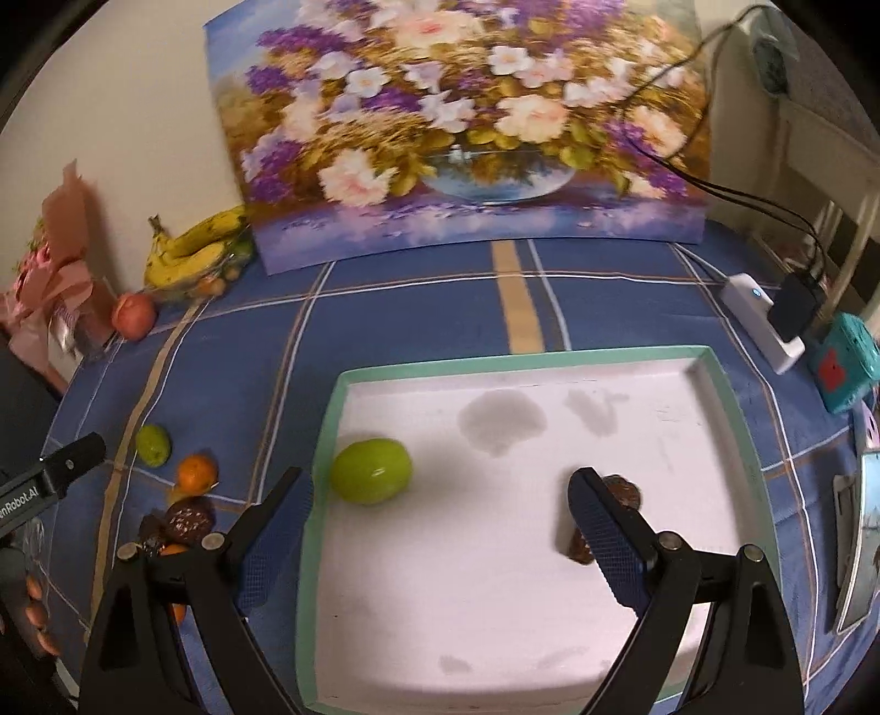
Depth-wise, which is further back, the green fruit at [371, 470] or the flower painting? the flower painting
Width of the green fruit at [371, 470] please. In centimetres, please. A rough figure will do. 5 cm
